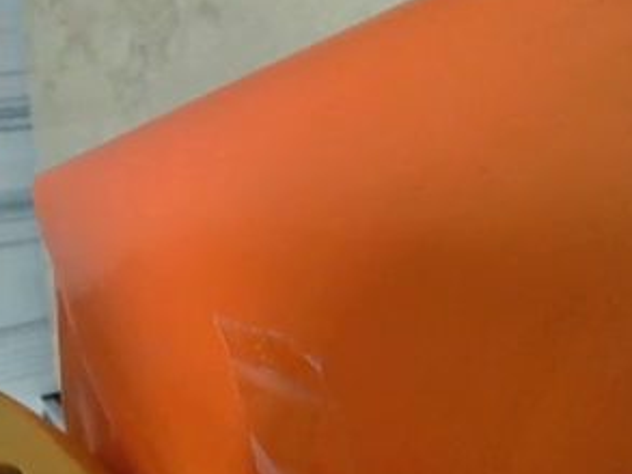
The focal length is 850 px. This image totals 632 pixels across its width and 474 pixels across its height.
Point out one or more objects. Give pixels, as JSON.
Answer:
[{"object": "clear tape strip", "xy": [272, 365]}, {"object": "paper", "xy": [510, 253]}]

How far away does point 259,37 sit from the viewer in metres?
0.352

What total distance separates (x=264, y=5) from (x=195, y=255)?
264mm

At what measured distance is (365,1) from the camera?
0.297 m

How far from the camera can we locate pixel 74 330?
0.125m

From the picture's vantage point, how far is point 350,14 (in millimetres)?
304

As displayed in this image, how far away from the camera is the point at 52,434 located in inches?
4.42

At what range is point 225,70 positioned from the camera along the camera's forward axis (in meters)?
0.379

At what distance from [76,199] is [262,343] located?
48 mm

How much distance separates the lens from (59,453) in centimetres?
10.9

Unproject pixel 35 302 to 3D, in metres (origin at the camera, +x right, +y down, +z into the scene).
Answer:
(-0.238, 0.056, 0.697)

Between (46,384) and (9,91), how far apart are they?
258 millimetres

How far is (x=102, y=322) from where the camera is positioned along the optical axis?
0.384 feet

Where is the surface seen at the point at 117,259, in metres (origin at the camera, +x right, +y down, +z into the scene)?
(-0.027, 0.003, 0.115)
